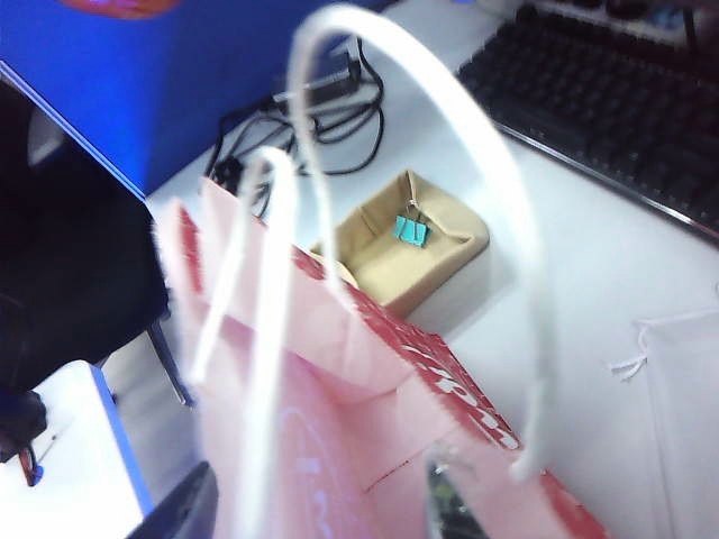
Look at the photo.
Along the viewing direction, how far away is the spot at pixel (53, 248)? roughly 119.5 centimetres
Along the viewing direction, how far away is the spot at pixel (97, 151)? roughly 62.4 centimetres
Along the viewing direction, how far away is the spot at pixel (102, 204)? roughly 123.0 centimetres
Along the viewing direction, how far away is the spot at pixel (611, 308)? roughly 39.0 centimetres
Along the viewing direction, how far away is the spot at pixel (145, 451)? roughly 137.3 centimetres
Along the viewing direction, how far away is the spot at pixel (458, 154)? roughly 53.4 centimetres
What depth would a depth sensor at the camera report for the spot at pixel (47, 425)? roughly 53.2 centimetres
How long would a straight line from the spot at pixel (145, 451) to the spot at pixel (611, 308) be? roughly 133.5 centimetres
